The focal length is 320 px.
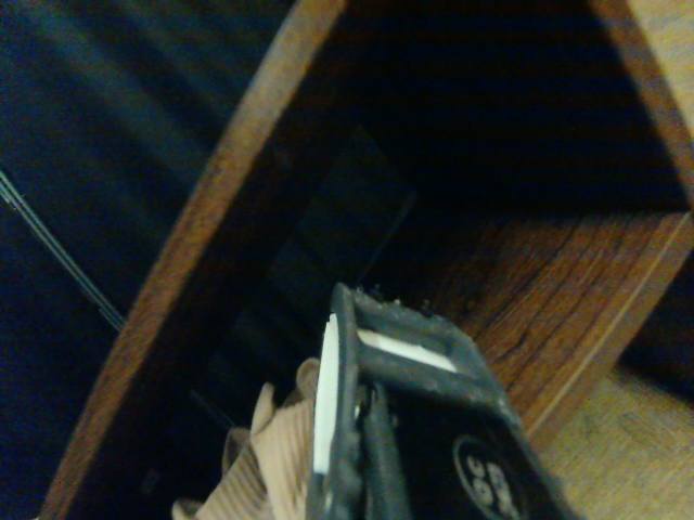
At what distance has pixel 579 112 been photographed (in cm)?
14.4

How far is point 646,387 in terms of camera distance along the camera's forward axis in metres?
0.200

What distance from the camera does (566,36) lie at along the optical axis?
12.3 centimetres
